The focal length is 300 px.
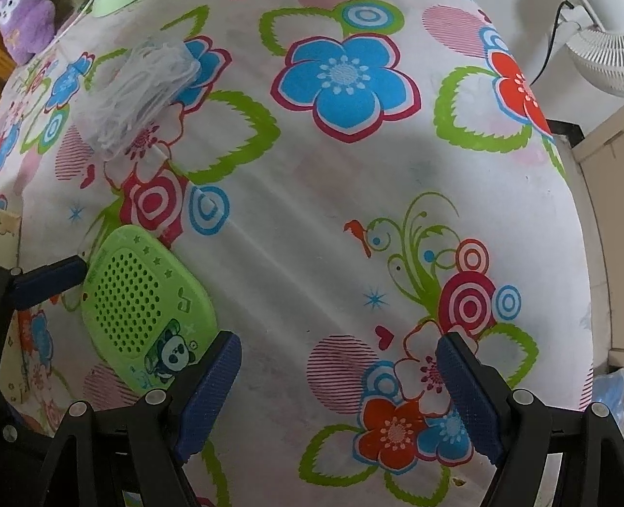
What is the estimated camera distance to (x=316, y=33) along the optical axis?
6.05 inches

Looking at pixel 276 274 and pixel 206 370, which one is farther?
pixel 276 274

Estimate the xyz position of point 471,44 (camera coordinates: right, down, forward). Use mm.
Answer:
(104, -143, 142)

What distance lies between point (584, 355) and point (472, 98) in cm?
16.0

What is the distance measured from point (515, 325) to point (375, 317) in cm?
6.9

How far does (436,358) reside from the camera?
0.11m

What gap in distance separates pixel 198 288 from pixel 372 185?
91 millimetres

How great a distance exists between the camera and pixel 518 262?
11.8cm

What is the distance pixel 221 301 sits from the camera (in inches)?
5.14

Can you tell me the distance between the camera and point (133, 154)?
0.502ft

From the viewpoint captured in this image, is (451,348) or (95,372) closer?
(451,348)

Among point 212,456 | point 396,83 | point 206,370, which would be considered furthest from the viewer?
point 396,83

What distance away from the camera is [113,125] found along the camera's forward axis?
14.6 cm

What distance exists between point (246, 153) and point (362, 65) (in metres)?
0.08

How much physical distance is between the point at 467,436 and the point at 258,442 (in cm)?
9.9

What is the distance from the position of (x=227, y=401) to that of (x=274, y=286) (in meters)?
0.06

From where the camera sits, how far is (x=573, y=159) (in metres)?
0.81

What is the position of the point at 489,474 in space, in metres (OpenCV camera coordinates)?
(0.088, 0.114, 0.100)

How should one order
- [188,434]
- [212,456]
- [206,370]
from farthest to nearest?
[212,456], [206,370], [188,434]

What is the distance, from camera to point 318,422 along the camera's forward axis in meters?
0.12

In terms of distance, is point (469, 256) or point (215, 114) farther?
point (215, 114)

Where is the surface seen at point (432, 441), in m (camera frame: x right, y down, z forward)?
(0.054, 0.087, 0.109)

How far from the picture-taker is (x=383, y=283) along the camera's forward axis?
12.4 cm
